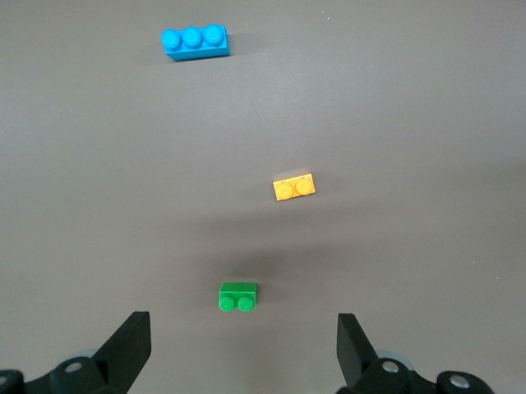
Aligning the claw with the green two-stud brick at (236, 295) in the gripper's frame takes 1.6 inches to the left and 5.1 inches down.
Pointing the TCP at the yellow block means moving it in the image up.
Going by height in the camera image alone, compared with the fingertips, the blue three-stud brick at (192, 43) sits higher.
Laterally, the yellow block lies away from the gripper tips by 2.3 inches to the right.
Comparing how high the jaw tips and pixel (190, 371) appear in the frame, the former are higher.
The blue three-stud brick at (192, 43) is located 16.8 inches from the end effector's fingertips.
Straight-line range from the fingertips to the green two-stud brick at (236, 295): 15.3 inches.
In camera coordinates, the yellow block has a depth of 19.5 inches.
